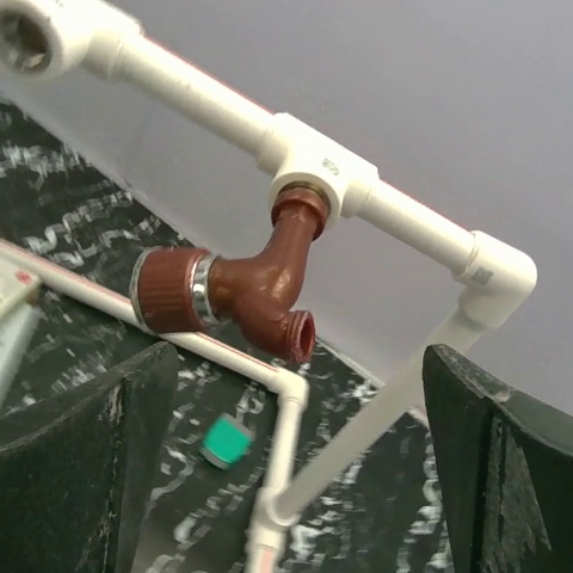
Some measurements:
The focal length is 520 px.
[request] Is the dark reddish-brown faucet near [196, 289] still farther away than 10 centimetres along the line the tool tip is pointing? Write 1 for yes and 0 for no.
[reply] 0
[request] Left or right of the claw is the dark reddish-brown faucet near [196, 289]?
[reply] Hmm, left.
